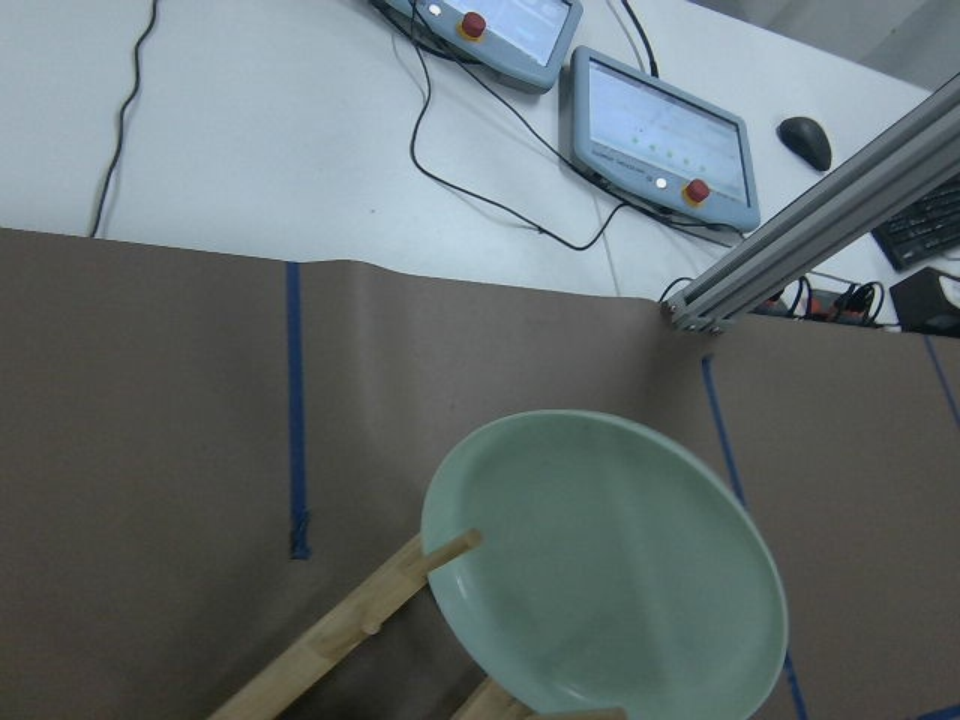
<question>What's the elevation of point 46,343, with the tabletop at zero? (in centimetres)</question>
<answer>Approximately 0.0 centimetres</answer>
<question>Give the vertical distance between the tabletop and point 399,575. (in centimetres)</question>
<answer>Approximately 8.7 centimetres</answer>
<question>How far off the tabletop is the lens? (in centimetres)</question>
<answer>Approximately 46.0 centimetres</answer>
